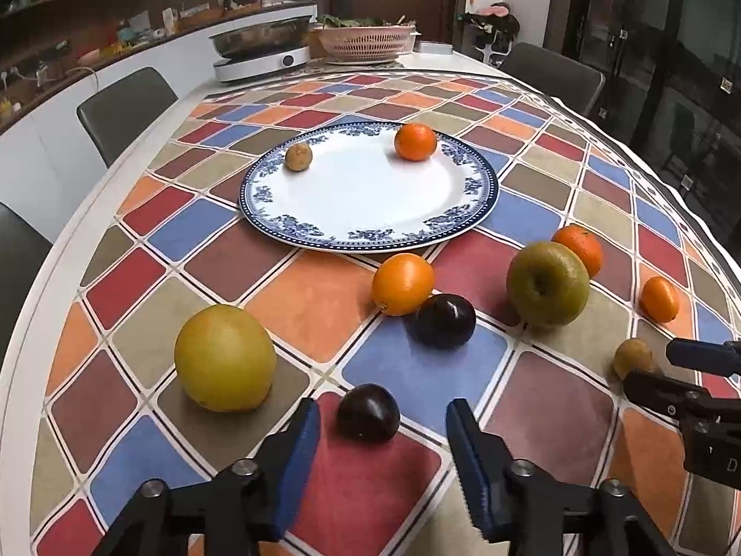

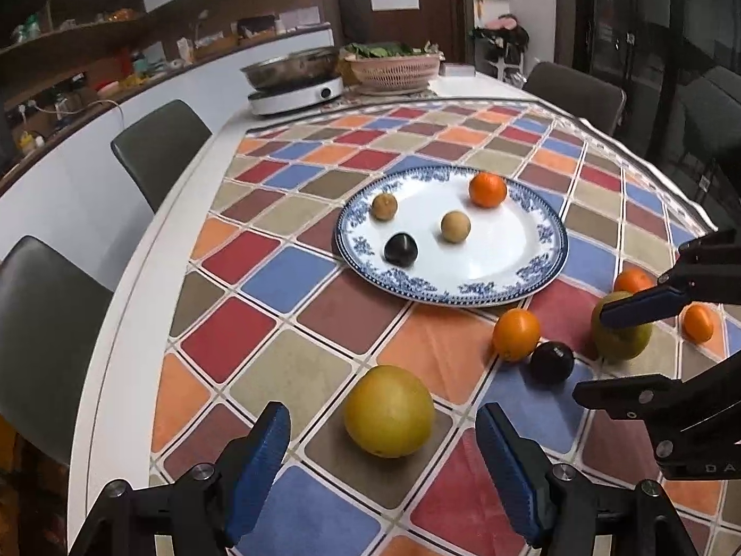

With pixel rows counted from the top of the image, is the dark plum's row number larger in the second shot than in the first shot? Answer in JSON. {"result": "no"}
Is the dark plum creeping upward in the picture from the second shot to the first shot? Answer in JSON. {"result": "no"}
